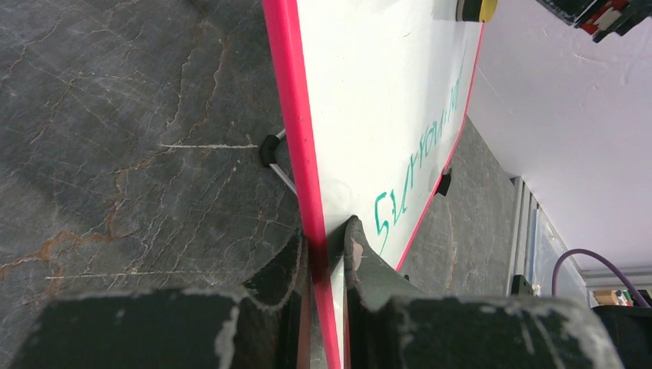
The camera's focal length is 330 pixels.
| fingertip advance needed to reach the whiteboard near 374,58 | 33 millimeters |
| the whiteboard near 374,58 offset left or right of the fingertips | Right: 18 millimeters |
